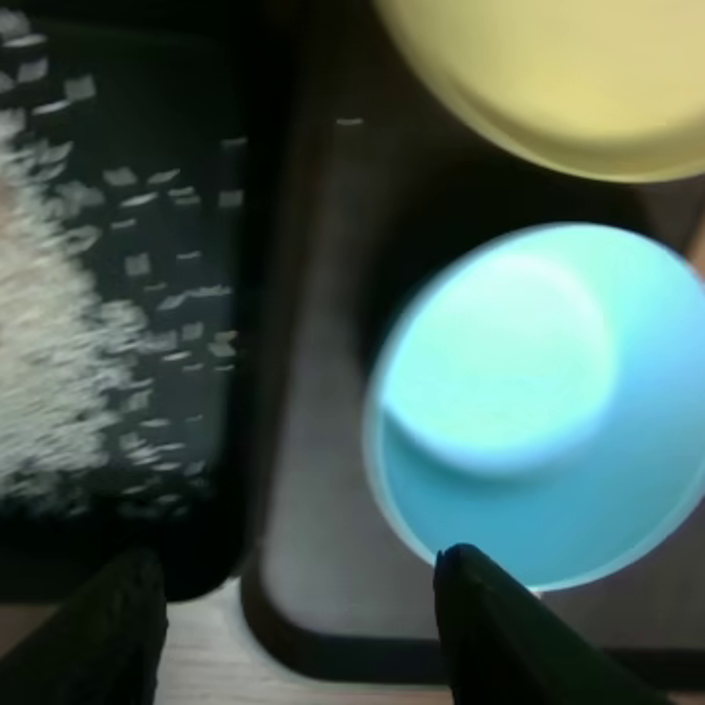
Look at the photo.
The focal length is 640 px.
What's the spacing between the jaw tips and the light blue bowl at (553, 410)?
179 mm
Please say distance from gripper finger tip until the yellow plate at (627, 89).
212 mm
